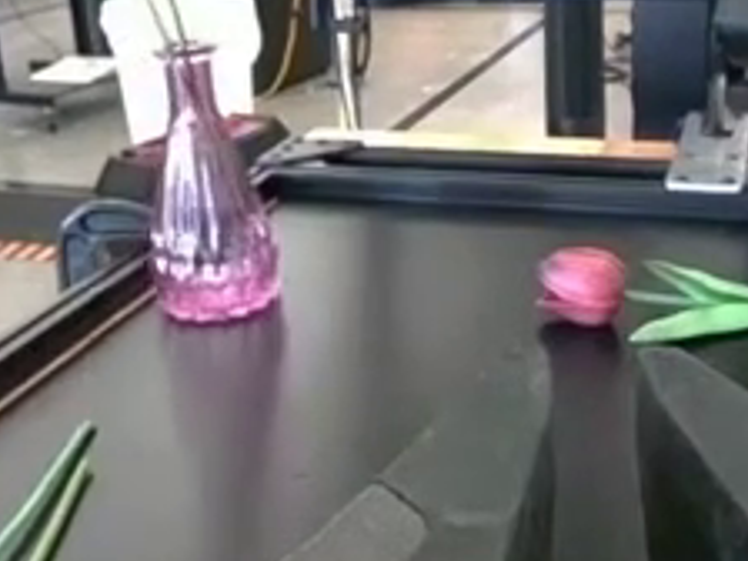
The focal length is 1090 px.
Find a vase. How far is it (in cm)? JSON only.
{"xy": [212, 238], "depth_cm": 57.1}
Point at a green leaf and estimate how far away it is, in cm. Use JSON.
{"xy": [739, 315], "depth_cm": 55.1}
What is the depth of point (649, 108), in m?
1.147
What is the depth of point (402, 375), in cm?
51.9
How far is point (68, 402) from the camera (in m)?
0.504
